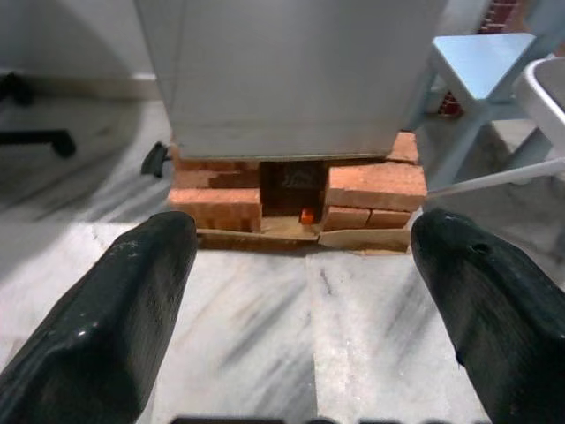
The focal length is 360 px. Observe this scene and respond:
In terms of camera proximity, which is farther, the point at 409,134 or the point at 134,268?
the point at 409,134

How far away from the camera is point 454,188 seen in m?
0.802

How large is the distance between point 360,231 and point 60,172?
813 millimetres

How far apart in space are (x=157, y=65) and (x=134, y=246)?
1.939ft

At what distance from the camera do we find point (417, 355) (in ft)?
2.410

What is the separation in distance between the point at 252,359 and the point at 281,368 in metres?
0.060

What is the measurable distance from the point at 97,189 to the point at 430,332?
88.7 cm

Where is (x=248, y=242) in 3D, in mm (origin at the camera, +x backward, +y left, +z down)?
(-864, 89, 75)

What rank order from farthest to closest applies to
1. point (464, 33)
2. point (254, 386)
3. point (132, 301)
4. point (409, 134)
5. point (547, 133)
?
point (464, 33), point (409, 134), point (254, 386), point (547, 133), point (132, 301)

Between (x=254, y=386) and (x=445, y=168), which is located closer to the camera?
(x=254, y=386)

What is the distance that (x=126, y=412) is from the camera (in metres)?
0.068

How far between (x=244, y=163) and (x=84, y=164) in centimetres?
49.7

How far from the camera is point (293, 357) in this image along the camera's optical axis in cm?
72.4

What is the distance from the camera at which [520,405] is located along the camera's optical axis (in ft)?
0.208

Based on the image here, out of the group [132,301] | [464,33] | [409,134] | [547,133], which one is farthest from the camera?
[464,33]

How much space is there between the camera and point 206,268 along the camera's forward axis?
32.47 inches

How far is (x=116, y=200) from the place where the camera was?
927 millimetres

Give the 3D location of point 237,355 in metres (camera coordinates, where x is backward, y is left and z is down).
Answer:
(-0.723, 0.098, 0.292)

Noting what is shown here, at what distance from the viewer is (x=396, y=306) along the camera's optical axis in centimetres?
79.7

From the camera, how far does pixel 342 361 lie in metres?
0.722

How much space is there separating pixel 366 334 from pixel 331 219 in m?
0.257

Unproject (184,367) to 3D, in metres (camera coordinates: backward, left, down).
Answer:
(-0.704, 0.199, 0.309)

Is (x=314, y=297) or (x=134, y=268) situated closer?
(x=134, y=268)
